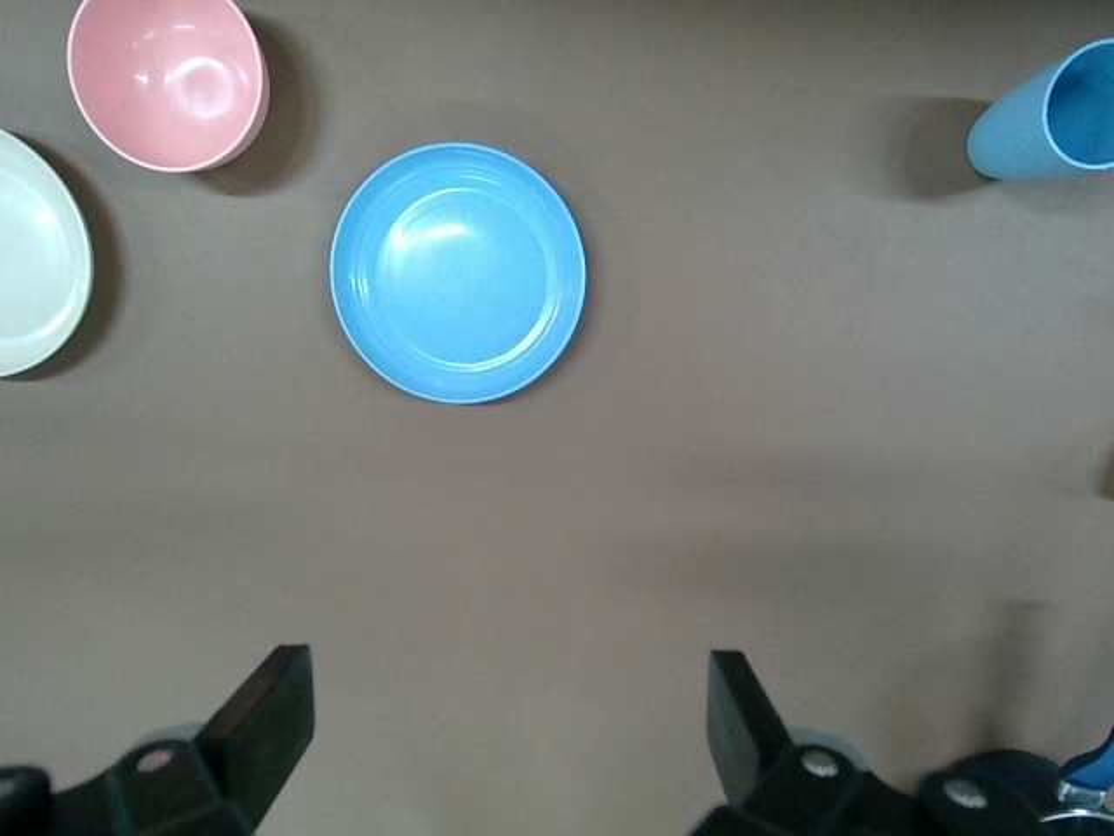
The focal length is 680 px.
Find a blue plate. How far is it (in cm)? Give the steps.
Position in the image: (458, 253)
Endpoints: (366, 182), (549, 365)
Apparent span = sqrt((549 - 366)^2 + (365 - 182)^2) = 259 px
Real span: about 19.9 cm
Depth = focal length * real span / apparent span = 680 * 19.9 / 259 = 52.2 cm
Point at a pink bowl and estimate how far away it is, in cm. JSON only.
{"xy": [167, 74], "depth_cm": 50.4}
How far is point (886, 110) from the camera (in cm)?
52.3
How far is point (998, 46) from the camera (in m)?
0.515
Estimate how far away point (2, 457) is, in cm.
56.9
